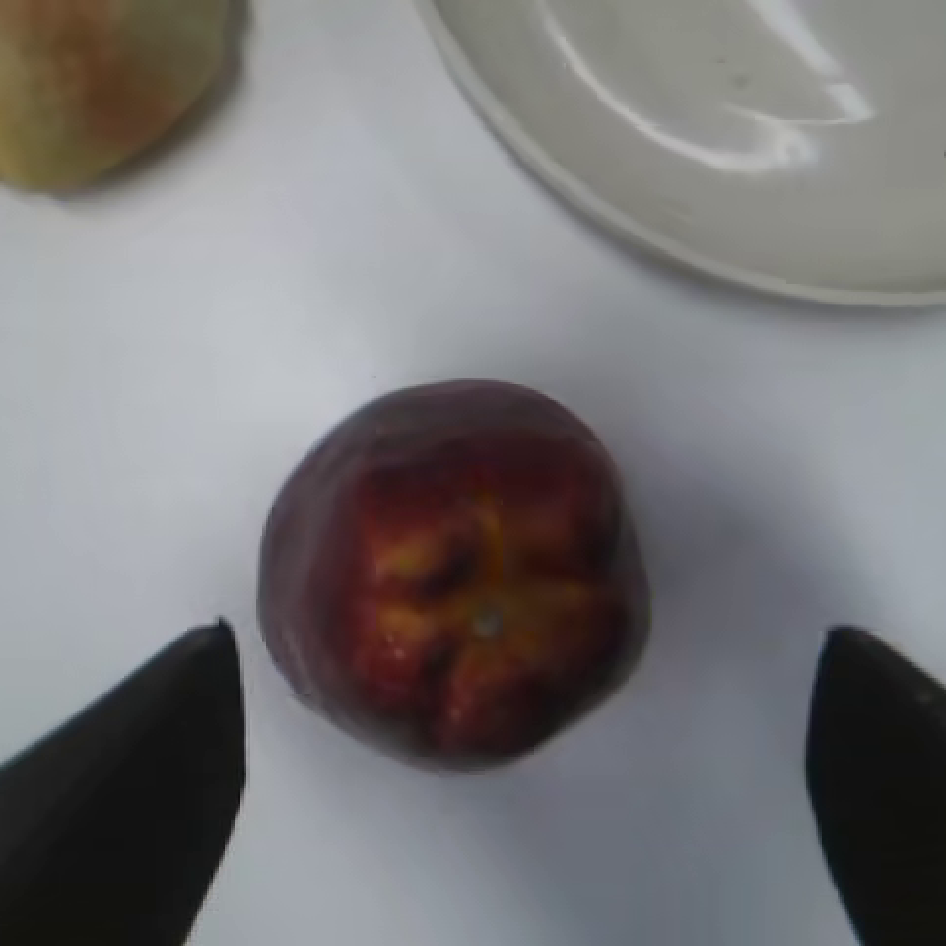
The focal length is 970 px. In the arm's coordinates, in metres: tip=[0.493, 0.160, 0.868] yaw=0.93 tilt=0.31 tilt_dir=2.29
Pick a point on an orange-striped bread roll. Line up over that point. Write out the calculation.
Orange-striped bread roll: at (50, 87)
Spot straight below the gripper: (513, 665)
Error right in the picture ≈ -0.075 m
Error up in the picture ≈ 0.087 m
Picture right, in the arm's axes = (cos(yaw), sin(yaw)) = (cos(0.93), sin(0.93)) = (0.598, 0.802)
Picture up, in the arm's axes = (-sin(yaw), cos(yaw)) = (-0.802, 0.598)
Move = error right × picture right + error up × picture up = -0.075 × (0.598, 0.802) + 0.087 × (-0.802, 0.598) = (-0.115, -0.008) m
New position = tip + move = (0.493, 0.160) + (-0.115, -0.008) = (0.378, 0.152) m
Distance to move = √((-0.115)² + (-0.008)²) = 0.115 m
Lined up before the move (within 0.02 m)? 0.115 ≥ 0.02, so no
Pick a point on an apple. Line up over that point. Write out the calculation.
Apple: at (452, 570)
Spot straight below the gripper: (513, 665)
Error right in the picture ≈ -0.008 m
Error up in the picture ≈ 0.013 m
Picture right, in the arm's axes = (cos(yaw), sin(yaw)) = (cos(0.93), sin(0.93)) = (0.598, 0.802)
Picture up, in the arm's axes = (-sin(yaw), cos(yaw)) = (-0.802, 0.598)
Move = error right × picture right + error up × picture up = -0.008 × (0.598, 0.802) + 0.013 × (-0.802, 0.598) = (-0.015, 0.001) m
New position = tip + move = (0.493, 0.160) + (-0.015, 0.001) = (0.478, 0.161) m
Distance to move = √((-0.015)² + 0.001²) = 0.015 m
Lined up before the move (within 0.02 m)? 0.015 < 0.02, so yes
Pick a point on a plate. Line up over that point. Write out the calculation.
Plate: at (820, 255)
Spot straight below the gripper: (513, 665)
Error right in the picture ≈ 0.068 m
Error up in the picture ≈ 0.066 m
Picture right, in the arm's axes = (cos(yaw), sin(yaw)) = (cos(0.93), sin(0.93)) = (0.598, 0.802)
Picture up, in the arm's axes = (-sin(yaw), cos(yaw)) = (-0.802, 0.598)
Move = error right × picture right + error up × picture up = 0.068 × (0.598, 0.802) + 0.066 × (-0.802, 0.598) = (-0.012, 0.094) m
New position = tip + move = (0.493, 0.160) + (-0.012, 0.094) = (0.481, 0.254) m
Distance to move = √((-0.012)² + 0.094²) = 0.095 m
Lined up before the move (within 0.02 m)? 0.095 ≥ 0.02, so no
